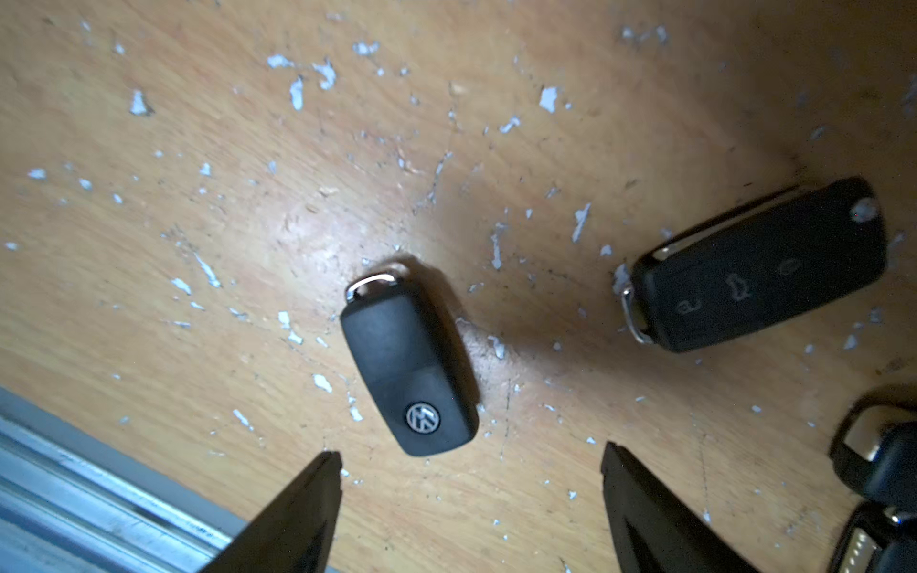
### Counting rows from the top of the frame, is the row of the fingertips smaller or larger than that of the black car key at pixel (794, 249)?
Larger.

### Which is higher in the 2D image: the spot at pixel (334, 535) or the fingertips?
The fingertips.

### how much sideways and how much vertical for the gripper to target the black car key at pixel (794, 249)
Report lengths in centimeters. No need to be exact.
Right 9 cm, up 6 cm.

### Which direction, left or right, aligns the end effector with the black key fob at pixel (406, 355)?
Left.

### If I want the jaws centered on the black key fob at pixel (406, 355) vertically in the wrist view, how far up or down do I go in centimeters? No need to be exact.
Up 2 cm.

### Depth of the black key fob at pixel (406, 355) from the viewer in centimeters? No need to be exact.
11 cm.

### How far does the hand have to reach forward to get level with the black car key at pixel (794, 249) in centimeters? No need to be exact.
2 cm.

